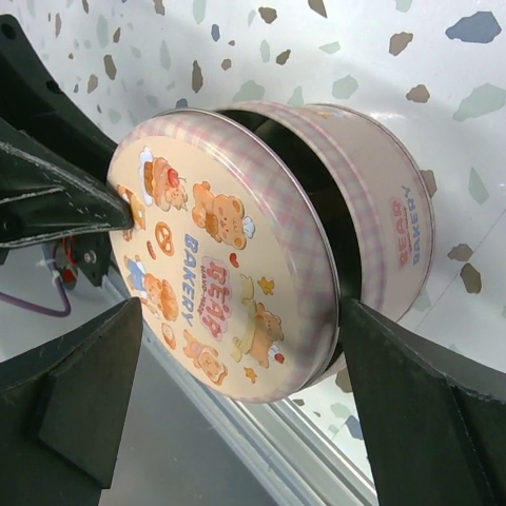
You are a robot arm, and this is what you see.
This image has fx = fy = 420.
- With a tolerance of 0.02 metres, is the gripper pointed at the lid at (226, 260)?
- yes
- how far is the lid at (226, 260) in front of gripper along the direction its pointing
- The gripper's remaining advance to be level with the lid at (226, 260) is 1.6 centimetres.
